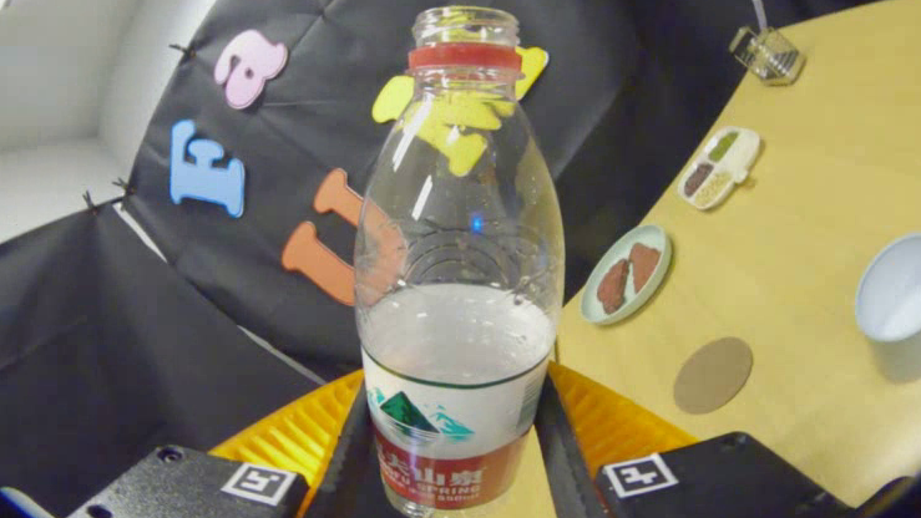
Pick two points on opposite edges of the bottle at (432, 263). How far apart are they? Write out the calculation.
Actual size ≈ 5.2 cm
Edges: (355, 263), (563, 263)
Size in pixels = 563 - 355 = 208 px
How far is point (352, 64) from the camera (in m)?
0.916
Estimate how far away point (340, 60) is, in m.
0.923
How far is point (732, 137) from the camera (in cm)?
58.7
